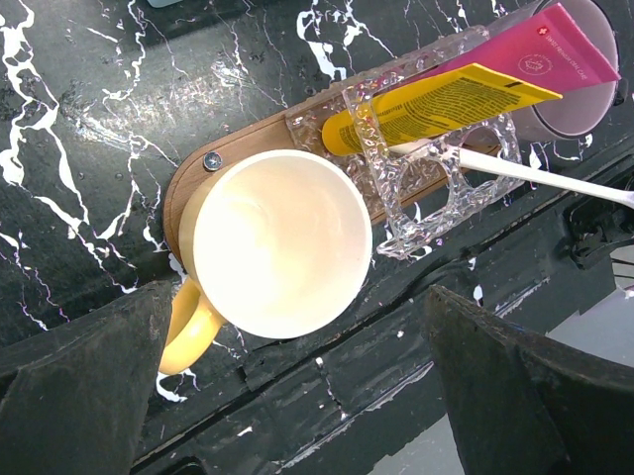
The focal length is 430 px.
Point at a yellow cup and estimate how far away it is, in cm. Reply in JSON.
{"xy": [276, 223], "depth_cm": 20.8}
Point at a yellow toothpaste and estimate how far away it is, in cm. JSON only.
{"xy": [448, 101], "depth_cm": 18.0}
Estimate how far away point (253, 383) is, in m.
0.324
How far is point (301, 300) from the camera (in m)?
0.198
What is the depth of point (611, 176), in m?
0.463
